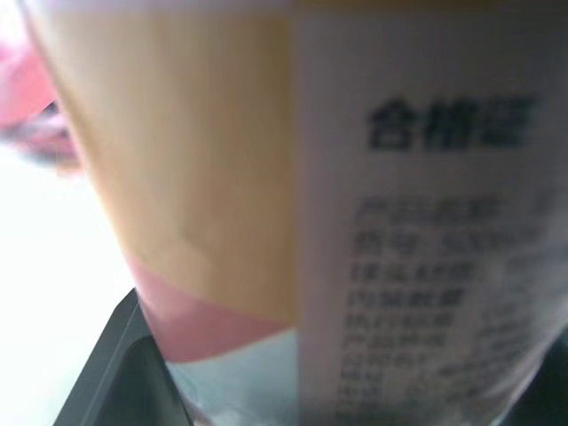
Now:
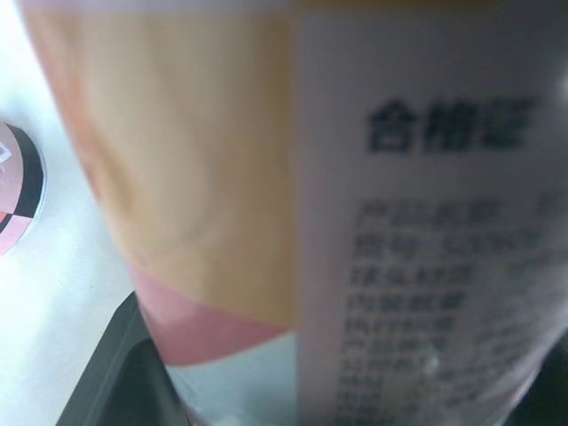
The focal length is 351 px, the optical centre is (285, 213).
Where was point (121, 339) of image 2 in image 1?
on the gripper
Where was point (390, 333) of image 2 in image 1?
moved
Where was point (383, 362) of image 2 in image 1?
moved
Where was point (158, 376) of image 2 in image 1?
on the gripper
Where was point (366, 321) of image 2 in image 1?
moved
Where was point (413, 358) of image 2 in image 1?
moved
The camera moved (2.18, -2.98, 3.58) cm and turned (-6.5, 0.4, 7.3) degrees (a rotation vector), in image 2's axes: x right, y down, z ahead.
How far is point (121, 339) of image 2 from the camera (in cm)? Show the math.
In image 1: it moves with the camera, so can't triangulate
Depth by eye ≈ 6.6 cm
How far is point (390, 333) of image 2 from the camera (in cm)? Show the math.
In image 1: it moved, so can't triangulate
Depth by eye ≈ 5.4 cm
